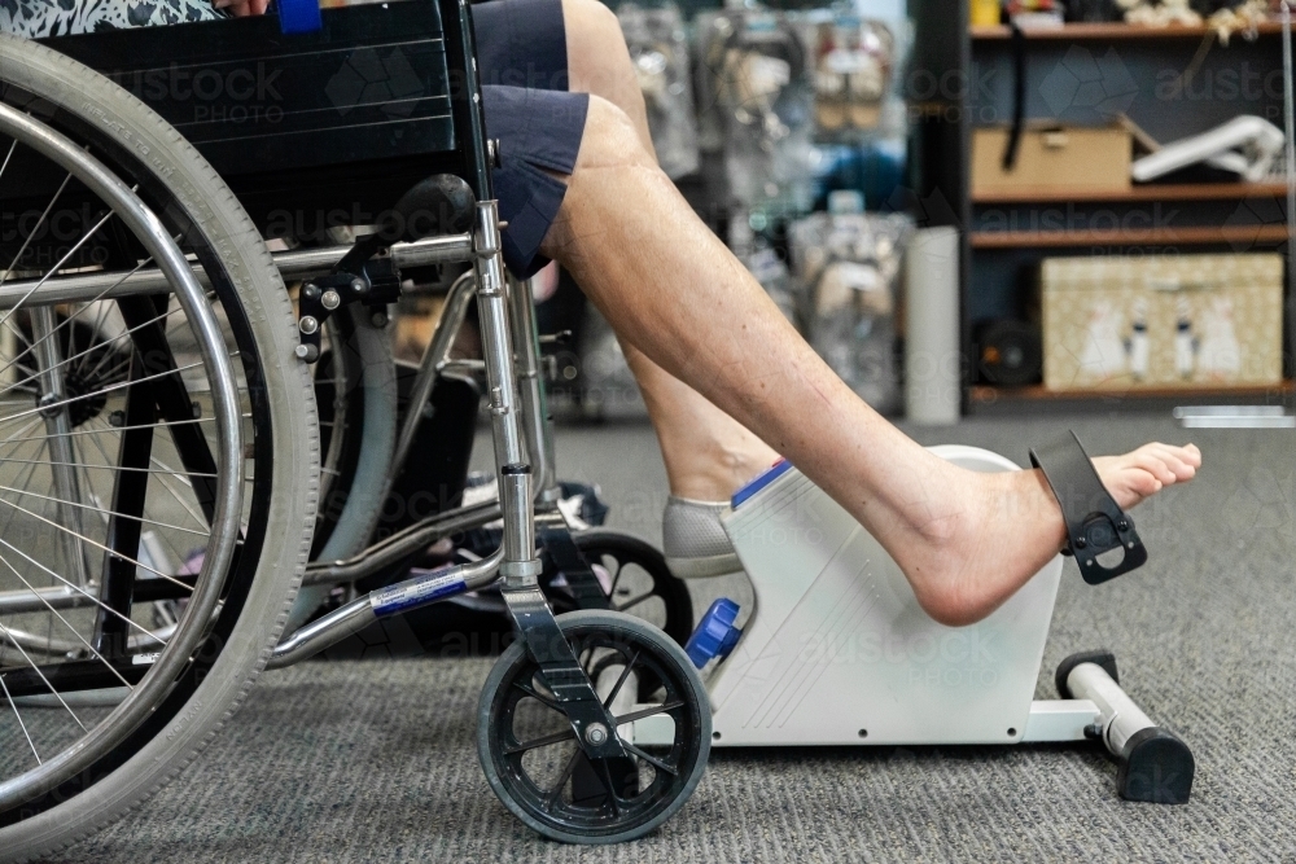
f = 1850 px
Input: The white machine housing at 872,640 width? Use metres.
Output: 0.262m
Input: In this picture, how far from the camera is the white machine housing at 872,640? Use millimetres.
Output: 1358mm
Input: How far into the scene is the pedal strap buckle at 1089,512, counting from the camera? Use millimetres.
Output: 1275mm
